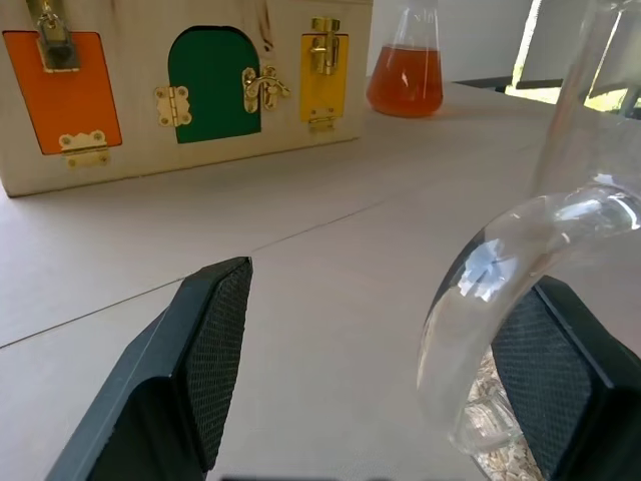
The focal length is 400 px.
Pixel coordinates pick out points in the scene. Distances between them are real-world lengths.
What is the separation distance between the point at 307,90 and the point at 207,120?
0.294 ft

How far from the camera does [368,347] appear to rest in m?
0.159

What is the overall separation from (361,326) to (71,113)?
0.697 feet

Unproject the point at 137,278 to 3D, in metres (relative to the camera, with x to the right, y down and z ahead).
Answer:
(-0.087, 0.017, 0.186)

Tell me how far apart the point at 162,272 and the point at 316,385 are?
0.323 feet

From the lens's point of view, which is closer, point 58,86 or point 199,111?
point 58,86

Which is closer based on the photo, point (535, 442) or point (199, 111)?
point (535, 442)

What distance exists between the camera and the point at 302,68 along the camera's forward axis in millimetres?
312

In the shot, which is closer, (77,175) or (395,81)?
(77,175)

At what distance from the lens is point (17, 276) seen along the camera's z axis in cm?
18.1

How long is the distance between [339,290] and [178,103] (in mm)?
178

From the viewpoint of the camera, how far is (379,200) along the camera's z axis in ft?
0.888

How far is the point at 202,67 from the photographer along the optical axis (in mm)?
266

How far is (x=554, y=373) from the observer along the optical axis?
7.0cm

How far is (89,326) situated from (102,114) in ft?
0.491

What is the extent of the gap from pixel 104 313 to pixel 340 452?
0.112m

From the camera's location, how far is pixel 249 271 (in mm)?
103

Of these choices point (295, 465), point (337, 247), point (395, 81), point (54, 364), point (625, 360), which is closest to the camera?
point (625, 360)

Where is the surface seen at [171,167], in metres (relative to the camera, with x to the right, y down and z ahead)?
(-0.109, -0.054, 0.286)

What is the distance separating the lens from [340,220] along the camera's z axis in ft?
0.803

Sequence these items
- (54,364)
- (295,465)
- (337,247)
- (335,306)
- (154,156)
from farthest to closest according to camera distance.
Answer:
(154,156), (337,247), (335,306), (54,364), (295,465)

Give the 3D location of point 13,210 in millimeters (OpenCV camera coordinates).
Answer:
(-177, -18, 224)

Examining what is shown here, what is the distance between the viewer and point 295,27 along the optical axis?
0.955 feet
